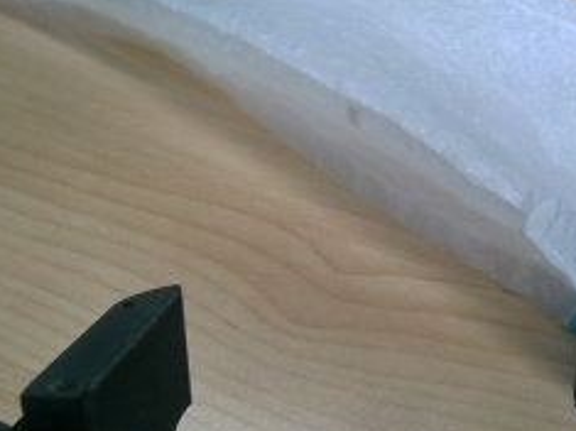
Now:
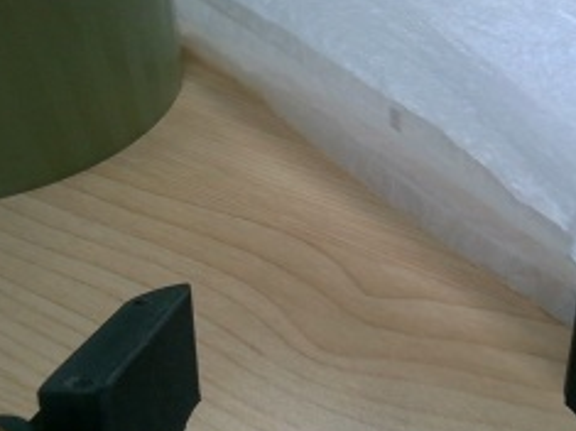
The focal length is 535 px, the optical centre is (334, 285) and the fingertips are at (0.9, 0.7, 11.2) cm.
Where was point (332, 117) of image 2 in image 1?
[295, 114]
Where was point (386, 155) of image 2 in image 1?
[348, 147]
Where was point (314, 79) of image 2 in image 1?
[275, 83]
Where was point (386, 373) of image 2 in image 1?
[354, 342]
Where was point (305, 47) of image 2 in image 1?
[263, 55]
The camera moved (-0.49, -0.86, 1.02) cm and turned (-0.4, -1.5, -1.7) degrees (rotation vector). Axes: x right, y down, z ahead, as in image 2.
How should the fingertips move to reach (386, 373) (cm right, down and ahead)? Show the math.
Same point in image 1: (354, 342)
Lens distortion: small
Without the rotation = (354, 342) rotated by (0.4, 1.5, 1.7) degrees = (366, 339)
Shift in y = 339 − 373 = -34 px
Pixels from centre = 339 − 285 = 54 px
Depth = (focal length × move down − pixels from centre × move ahead) / shift = (535 × (-0.86) − 54 × 1.02) / (-34) = (-460.1 − 55.08) / (-34) = -515.18 / (-34) = 15.2 cm
Right of the camera = (x − centre x) × depth / focal length = (386 − 334) × 15.2 / 535 = 1.5 cm
Down from the camera = (y − centre y) × depth / focal length = (373 − 285) × 15.2 / 535 = 2.5 cm
Offset = (right, down, depth) − fingertips = (1.5, 2.5, 15.2) − (0.9, 0.7, 11.2) = (0.6, 1.8, 4.0) cm
Would closing now pinch that exact spot? no
